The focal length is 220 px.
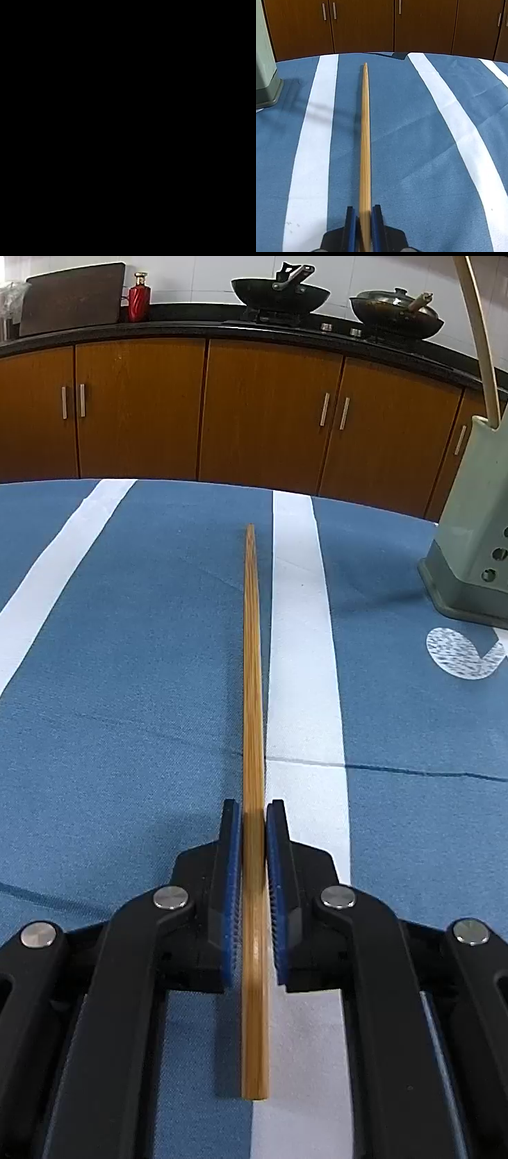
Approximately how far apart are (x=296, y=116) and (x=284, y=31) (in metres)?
1.196

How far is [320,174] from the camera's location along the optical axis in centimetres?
14.7

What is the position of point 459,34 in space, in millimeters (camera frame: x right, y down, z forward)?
(536, -646, 1328)

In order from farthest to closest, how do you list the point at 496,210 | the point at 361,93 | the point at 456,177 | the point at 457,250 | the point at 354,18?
1. the point at 354,18
2. the point at 361,93
3. the point at 456,177
4. the point at 496,210
5. the point at 457,250

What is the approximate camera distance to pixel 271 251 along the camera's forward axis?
0.100 meters

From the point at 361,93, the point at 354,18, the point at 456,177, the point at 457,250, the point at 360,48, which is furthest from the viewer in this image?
the point at 360,48

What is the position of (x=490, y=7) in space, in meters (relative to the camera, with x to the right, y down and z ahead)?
(0.765, -0.859, 1.198)

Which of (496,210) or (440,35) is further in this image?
(440,35)

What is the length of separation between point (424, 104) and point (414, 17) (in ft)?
3.983

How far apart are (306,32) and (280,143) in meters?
1.210

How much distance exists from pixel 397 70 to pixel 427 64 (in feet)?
0.176

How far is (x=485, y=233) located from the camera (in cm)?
11.4

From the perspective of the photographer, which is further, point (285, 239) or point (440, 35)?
point (440, 35)

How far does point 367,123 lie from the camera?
0.592ft

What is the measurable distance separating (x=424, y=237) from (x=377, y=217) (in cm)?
3.9

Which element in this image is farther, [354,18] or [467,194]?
[354,18]

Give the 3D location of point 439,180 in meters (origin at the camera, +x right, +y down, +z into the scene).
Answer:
(0.042, 0.037, 0.146)

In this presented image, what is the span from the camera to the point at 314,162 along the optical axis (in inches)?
6.12

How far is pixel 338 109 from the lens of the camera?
0.206 m

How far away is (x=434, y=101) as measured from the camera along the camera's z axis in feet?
0.729

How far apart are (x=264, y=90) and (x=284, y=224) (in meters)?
0.149

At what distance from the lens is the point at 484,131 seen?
0.189 meters

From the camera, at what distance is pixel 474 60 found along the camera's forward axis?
1.091 feet
